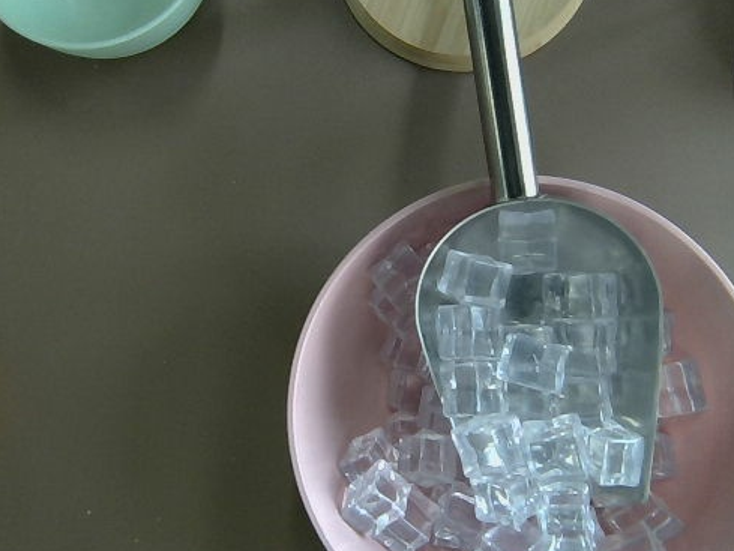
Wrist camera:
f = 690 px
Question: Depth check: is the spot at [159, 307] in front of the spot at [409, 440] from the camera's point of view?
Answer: No

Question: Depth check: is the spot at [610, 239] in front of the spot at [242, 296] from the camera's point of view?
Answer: Yes

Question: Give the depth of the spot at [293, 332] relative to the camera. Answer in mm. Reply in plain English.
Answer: Looks like 391 millimetres.

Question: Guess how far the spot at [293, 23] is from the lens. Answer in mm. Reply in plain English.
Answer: About 410 millimetres.

